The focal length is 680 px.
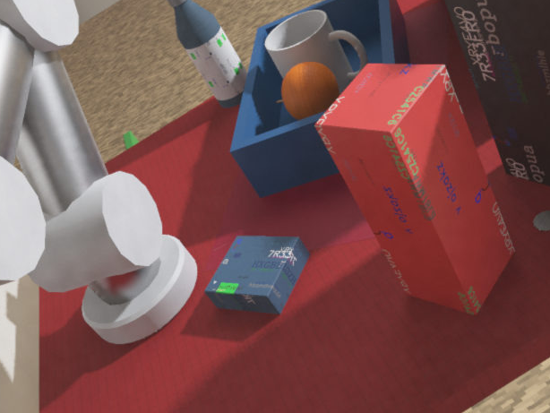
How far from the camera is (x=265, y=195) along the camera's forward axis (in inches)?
31.84

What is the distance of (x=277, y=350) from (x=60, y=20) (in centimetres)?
38.7

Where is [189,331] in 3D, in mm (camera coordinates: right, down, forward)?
(-87, 128, 701)

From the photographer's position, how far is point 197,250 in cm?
79.6

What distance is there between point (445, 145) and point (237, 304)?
289mm

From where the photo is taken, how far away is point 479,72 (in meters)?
0.57

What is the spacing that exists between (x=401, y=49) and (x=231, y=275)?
1.187ft

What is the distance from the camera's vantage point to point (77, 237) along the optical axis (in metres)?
0.66

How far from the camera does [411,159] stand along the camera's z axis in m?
0.46

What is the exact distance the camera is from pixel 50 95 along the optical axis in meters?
0.67

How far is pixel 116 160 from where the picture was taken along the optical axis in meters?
1.07

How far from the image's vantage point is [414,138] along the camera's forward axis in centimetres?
45.5

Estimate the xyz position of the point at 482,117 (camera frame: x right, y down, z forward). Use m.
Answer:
(0.224, -0.096, 0.727)

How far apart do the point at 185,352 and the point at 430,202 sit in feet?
1.05

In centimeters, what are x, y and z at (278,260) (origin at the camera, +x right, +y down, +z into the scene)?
(0.3, 5.3, 66.9)

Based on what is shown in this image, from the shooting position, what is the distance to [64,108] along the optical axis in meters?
0.67

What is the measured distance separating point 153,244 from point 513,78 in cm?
39.0
